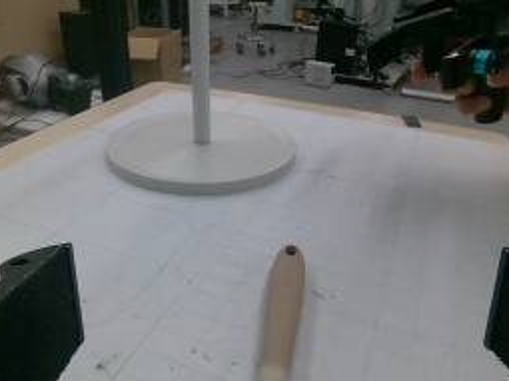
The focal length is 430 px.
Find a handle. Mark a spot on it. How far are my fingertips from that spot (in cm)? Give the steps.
Where the fingertips would meet: pixel (278, 264), depth ~ 11.2 cm
Handle: pixel (276, 350), depth ~ 23.5 cm
Forward = object depth - fingertip depth = 23.5 - 11.2 = 12.3 cm
Right of the fingertips ~ 1.0 cm
Down from the fingertips ~ 5.4 cm
Total distance = sqrt(forward**2 + right**2 + down**2) = sqrt(12.3**2 + 1.0**2 + 5.4**2) = 13.5 cm
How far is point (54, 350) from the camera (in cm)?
8.3
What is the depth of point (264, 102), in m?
0.666
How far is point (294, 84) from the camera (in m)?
3.227
